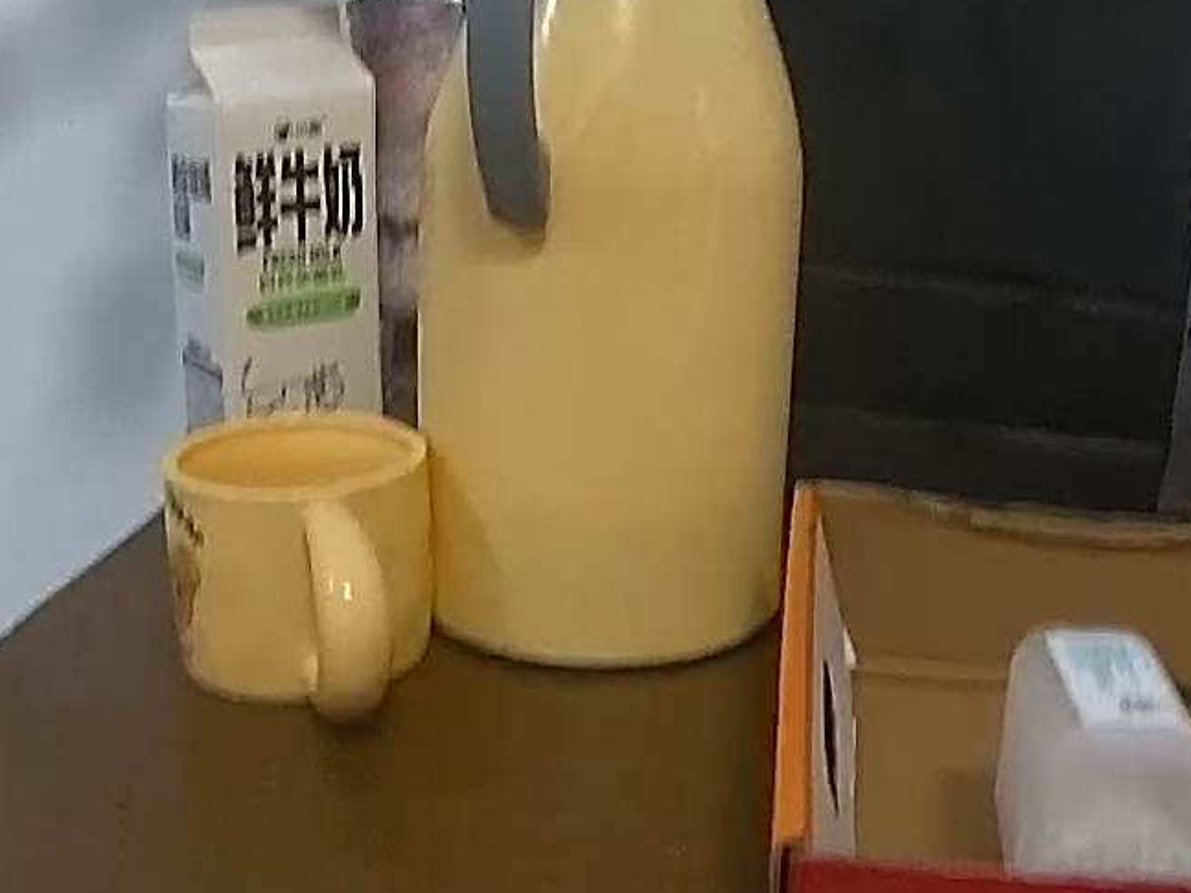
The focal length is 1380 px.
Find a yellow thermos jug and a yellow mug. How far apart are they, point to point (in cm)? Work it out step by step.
Yellow thermos jug: at (612, 151), depth ≈ 42.3 cm
Yellow mug: at (295, 518), depth ≈ 42.1 cm
Difference in the image plane ≈ 15.5 cm
Depth difference = 42.3 - 42.1 = 0.2 cm
Straight-line distance = √(difference in the image plane² + depth difference²) = √(15.5² + 0.2²) = 15.5 cm
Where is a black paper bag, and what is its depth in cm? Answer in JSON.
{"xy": [1000, 10], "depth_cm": 53.2}
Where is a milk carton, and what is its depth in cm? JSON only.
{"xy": [275, 102], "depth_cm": 49.8}
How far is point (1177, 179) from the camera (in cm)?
54.5
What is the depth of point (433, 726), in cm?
44.8
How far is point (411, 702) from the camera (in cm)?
46.2
